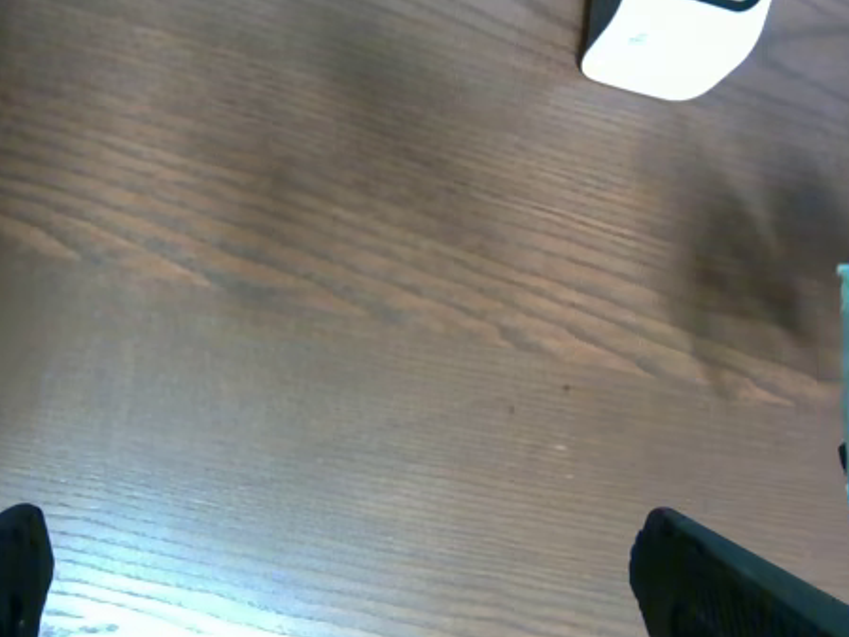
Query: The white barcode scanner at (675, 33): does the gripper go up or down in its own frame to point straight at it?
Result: up
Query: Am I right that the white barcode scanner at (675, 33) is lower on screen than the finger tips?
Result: no
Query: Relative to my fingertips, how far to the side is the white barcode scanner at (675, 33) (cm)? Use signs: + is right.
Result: 19.8
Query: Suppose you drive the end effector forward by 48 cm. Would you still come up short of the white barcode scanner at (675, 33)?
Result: no
